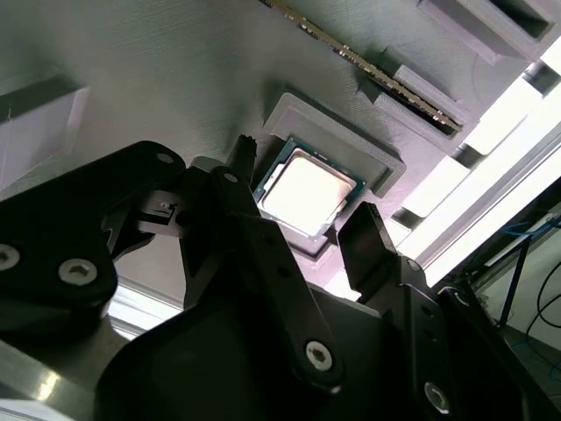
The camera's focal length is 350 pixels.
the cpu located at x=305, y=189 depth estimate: 0.143 m
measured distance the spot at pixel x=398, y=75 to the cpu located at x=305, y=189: 0.055 m
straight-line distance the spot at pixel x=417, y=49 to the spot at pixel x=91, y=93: 0.128 m
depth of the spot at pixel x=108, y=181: 0.087 m
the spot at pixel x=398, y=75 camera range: 0.109 m
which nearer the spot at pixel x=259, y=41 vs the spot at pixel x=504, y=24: The spot at pixel x=504, y=24
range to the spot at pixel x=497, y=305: 1.161 m
